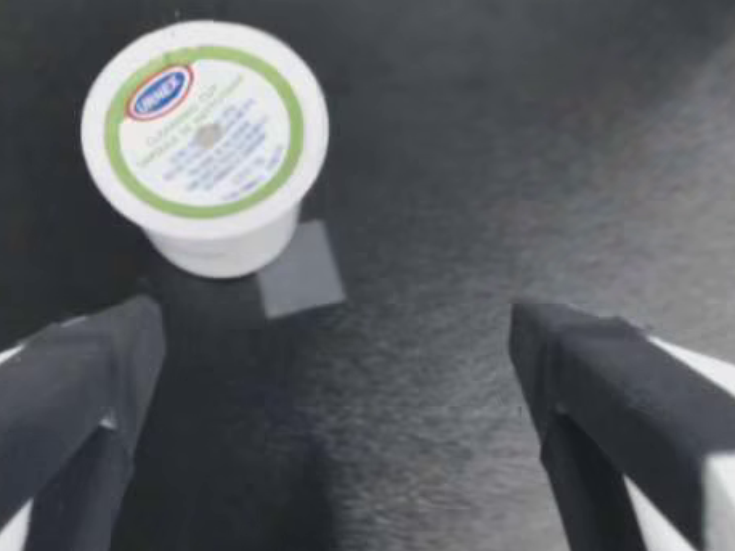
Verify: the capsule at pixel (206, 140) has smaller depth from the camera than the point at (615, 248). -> yes
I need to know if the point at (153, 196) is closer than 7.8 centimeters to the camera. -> no
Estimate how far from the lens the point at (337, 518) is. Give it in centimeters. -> approx. 21.9 centimeters
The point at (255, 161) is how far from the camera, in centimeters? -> approx. 19.7 centimeters
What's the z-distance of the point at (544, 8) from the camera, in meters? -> approx. 0.268 meters
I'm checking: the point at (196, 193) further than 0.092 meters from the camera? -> yes
